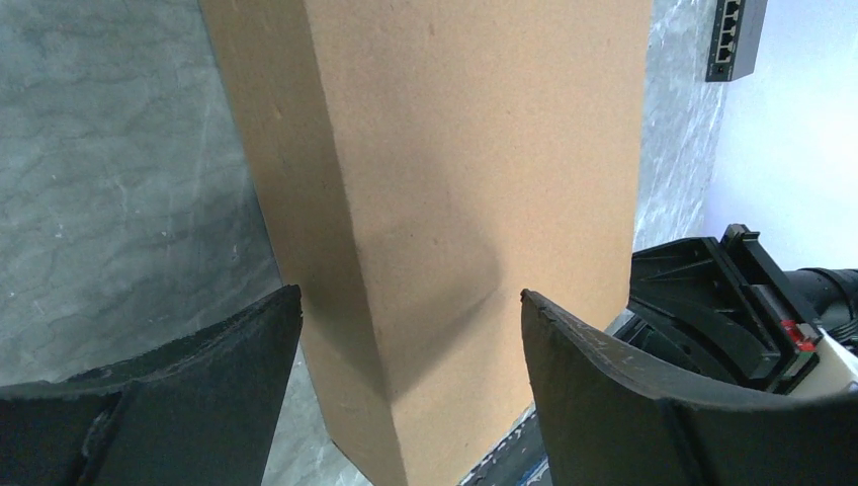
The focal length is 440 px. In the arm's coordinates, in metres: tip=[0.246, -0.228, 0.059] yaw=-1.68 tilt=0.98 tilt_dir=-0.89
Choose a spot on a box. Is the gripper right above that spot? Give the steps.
Box: pixel (439, 115)
Going straight down, the gripper lands at: (410, 297)
Error right in the image ≈ -0.002 m
Error up in the image ≈ 0.059 m
Image right, in the arm's axes = (cos(yaw), sin(yaw)) = (cos(-1.68), sin(-1.68)) = (-0.109, -0.994)
Image up, in the arm's axes = (-sin(yaw), cos(yaw)) = (0.994, -0.109)
Move = error right × image right + error up × image up = -0.002 × (-0.109, -0.994) + 0.059 × (0.994, -0.109) = (0.059, -0.004) m
Goal = tip + move = (0.246, -0.228) + (0.059, -0.004) = (0.305, -0.232) m
Length of the move = √(0.059² + (-0.004)²) = 0.059 m
Lined up (within 0.02 m)? 0.059 ≥ 0.02, so no
